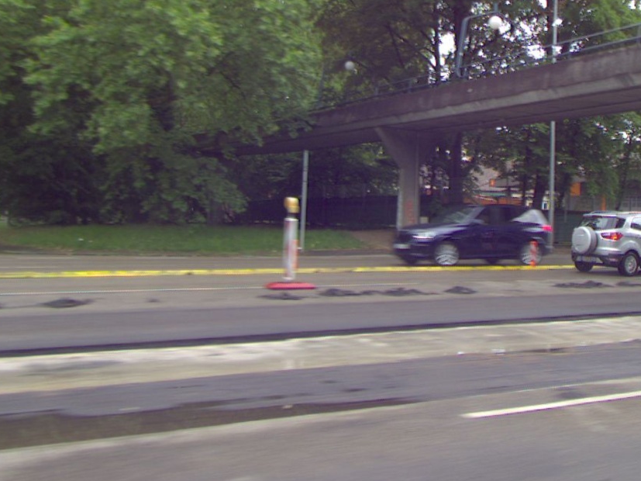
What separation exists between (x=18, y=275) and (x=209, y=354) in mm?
7703

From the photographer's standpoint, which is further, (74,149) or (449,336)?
(74,149)

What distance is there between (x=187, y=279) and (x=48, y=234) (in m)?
19.9

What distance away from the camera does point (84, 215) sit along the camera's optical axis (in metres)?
41.2

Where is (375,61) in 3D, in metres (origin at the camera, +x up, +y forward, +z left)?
(9.17, 40.46, -2.98)

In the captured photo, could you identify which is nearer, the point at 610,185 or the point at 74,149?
the point at 610,185

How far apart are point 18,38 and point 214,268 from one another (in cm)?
1767

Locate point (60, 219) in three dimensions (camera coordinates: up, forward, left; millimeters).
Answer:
(1018, 38940, 12760)

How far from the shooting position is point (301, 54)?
83.4 feet

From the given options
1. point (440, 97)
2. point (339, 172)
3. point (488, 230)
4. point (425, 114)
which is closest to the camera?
point (488, 230)

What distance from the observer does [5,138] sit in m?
36.4

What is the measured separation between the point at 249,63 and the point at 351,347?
25.4 meters

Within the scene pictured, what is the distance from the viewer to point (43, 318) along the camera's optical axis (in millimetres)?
9571

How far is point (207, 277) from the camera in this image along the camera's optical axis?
15.0 m

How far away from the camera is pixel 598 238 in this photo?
61.0ft

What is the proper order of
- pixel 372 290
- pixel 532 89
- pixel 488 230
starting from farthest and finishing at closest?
1. pixel 532 89
2. pixel 488 230
3. pixel 372 290

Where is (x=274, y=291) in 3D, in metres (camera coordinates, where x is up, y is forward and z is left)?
(-0.79, 12.42, 0.71)

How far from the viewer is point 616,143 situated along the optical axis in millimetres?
32042

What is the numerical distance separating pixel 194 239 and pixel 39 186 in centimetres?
1378

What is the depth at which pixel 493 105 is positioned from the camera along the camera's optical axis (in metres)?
25.0

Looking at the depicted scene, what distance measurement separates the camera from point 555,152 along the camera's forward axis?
1213 inches

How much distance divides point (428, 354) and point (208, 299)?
15.3ft

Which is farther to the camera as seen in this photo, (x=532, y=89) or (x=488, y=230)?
(x=532, y=89)
